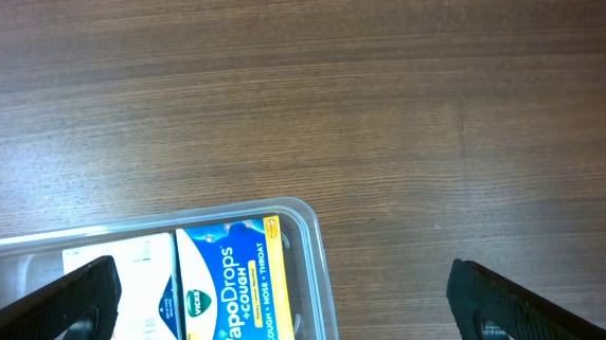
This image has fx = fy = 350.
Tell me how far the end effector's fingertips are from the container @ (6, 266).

~32.1 cm

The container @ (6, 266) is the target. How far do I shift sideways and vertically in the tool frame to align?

left: 24.6 cm, then down: 14.2 cm

